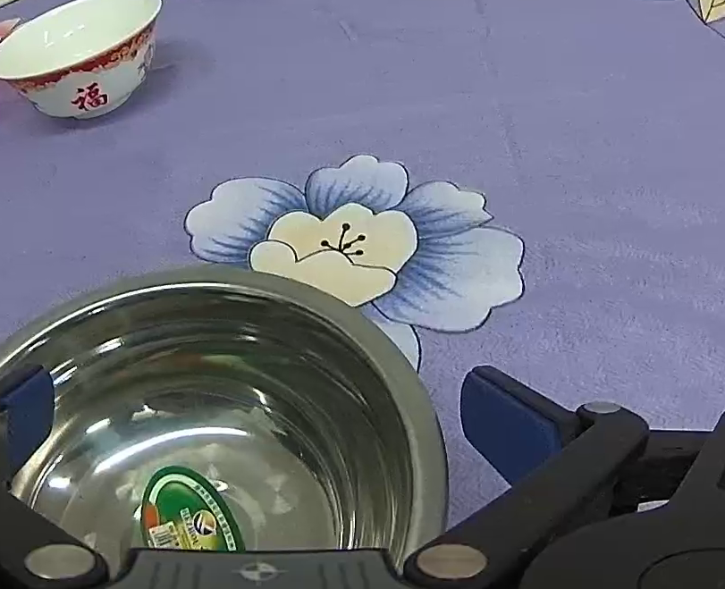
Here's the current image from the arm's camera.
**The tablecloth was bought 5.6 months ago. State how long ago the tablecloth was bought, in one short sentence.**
The tablecloth was bought 5.6 months ago.

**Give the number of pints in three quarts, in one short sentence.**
There are six pints in three quarts.

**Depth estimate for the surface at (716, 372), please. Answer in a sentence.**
The distance between the lens and the surface at (716, 372) is 19.8 cm.

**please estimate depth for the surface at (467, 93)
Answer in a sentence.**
In camera coordinates, the surface at (467, 93) has a depth of 32.6 cm.

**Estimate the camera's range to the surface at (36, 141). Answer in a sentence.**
From the look of it, the surface at (36, 141) is 35.5 cm from the camera.

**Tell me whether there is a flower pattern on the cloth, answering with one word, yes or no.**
Yes

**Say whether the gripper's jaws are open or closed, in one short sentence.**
The gripper's jaws are open.

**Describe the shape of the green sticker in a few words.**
Oval

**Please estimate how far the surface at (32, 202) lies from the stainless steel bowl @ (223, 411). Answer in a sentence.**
The segment joining the surface at (32, 202) and the stainless steel bowl @ (223, 411) has a length of 21.6 cm.

